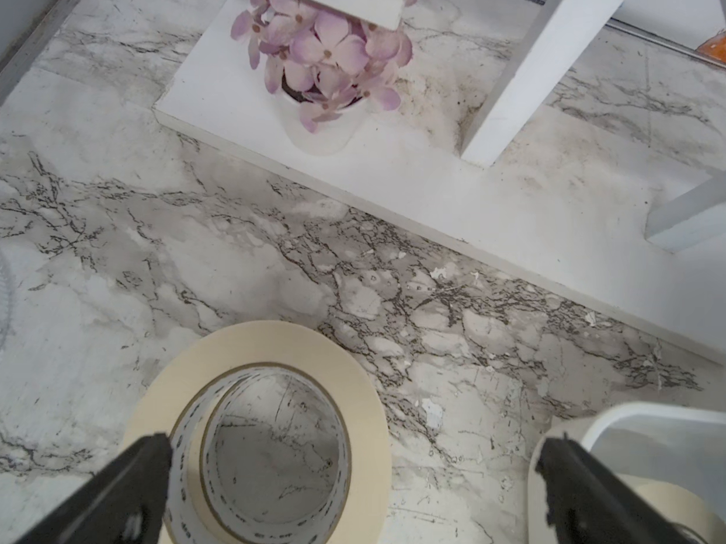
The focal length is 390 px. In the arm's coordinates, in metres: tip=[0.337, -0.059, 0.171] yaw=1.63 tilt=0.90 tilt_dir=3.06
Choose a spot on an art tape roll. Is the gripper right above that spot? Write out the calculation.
Art tape roll: at (215, 542)
Spot straight below the gripper: (311, 435)
Error right in the picture ≈ -0.045 m
Error up in the picture ≈ -0.039 m
Picture right, in the arm's axes = (cos(yaw), sin(yaw)) = (cos(1.63), sin(1.63)) = (-0.059, 0.998)
Picture up, in the arm's axes = (-sin(yaw), cos(yaw)) = (-0.998, -0.059)
Move = error right × picture right + error up × picture up = -0.045 × (-0.059, 0.998) + (-0.039) × (-0.998, -0.059) = (0.042, -0.043) m
Target = tip + move = (0.337, -0.059) + (0.042, -0.043) = (0.379, -0.102) m
Length of the move = √(0.042² + (-0.043)²) = 0.060 m
Lined up (within 0.02 m)? 0.060 ≥ 0.02, so no
